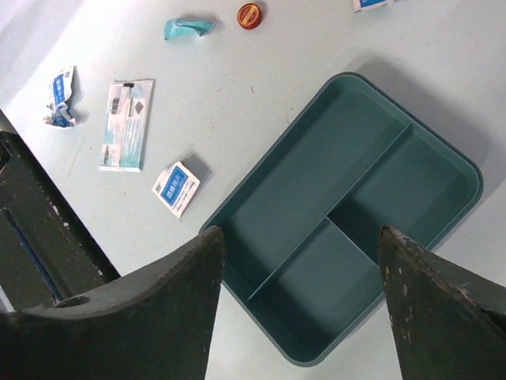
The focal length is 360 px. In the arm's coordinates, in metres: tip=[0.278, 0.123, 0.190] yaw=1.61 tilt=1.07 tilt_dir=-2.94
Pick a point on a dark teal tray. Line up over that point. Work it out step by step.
Dark teal tray: pixel (359, 172)
Spot straight below the gripper: (357, 242)
Offset right in the image: about 0.002 m
Offset up in the image: about 0.062 m
Image right, in the arm's axes = (cos(yaw), sin(yaw)) = (cos(1.61), sin(1.61)) = (-0.039, 0.999)
Image up, in the arm's axes = (-sin(yaw), cos(yaw)) = (-0.999, -0.039)
Move = offset right * image right + offset up * image up = 0.002 * (-0.039, 0.999) + 0.062 * (-0.999, -0.039) = (-0.062, 0.000) m
Goal = tip + move = (0.278, 0.123) + (-0.062, 0.000) = (0.216, 0.123) m
Distance to move = sqrt((-0.062)^2 + 0.000^2) = 0.062 m
Lined up before the move (within 0.02 m)? 0.062 >= 0.02, so no
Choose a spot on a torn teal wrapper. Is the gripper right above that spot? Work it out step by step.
Torn teal wrapper: pixel (178, 27)
Spot straight below the gripper: (357, 242)
Offset right in the image: about -0.184 m
Offset up in the image: about 0.230 m
Image right, in the arm's axes = (cos(yaw), sin(yaw)) = (cos(1.61), sin(1.61)) = (-0.039, 0.999)
Image up, in the arm's axes = (-sin(yaw), cos(yaw)) = (-0.999, -0.039)
Move = offset right * image right + offset up * image up = -0.184 * (-0.039, 0.999) + 0.230 * (-0.999, -0.039) = (-0.223, -0.193) m
Goal = tip + move = (0.278, 0.123) + (-0.223, -0.193) = (0.055, -0.070) m
Distance to move = sqrt((-0.223)^2 + (-0.193)^2) = 0.295 m
Lined up (within 0.02 m)? 0.295 >= 0.02, so no
